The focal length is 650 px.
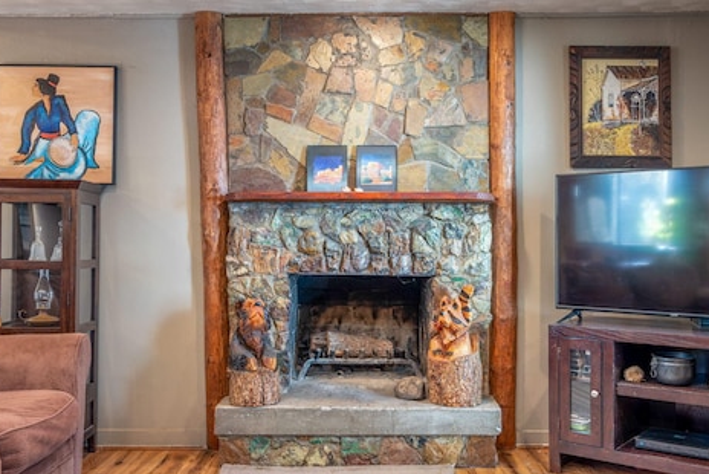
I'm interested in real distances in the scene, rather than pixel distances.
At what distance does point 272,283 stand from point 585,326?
157 cm

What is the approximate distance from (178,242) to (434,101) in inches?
62.6

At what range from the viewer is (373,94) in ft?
11.5

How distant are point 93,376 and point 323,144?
1.75m

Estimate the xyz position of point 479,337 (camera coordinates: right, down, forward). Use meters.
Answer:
(0.65, 0.52, 3.36)

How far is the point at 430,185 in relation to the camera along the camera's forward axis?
11.4ft

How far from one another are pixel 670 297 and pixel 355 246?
152 centimetres

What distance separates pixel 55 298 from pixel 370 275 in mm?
1606

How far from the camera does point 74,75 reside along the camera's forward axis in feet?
11.6

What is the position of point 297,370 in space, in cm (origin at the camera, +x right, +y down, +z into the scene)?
(-33, 76, 369)

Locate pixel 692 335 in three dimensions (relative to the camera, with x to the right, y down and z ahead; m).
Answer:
(1.47, 0.43, 2.77)

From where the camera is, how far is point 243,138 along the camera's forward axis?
350 centimetres

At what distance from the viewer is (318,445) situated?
3139 mm

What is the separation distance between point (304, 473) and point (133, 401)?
1132 millimetres

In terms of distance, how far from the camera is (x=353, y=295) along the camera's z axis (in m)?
3.72

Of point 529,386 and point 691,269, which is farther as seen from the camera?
point 529,386

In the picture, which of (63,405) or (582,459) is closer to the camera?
(63,405)

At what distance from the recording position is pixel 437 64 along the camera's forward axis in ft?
11.4

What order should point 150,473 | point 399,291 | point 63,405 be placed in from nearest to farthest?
1. point 63,405
2. point 150,473
3. point 399,291

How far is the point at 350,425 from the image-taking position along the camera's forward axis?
310cm

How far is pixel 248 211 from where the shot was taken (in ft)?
11.0

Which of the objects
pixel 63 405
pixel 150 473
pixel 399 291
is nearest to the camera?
pixel 63 405
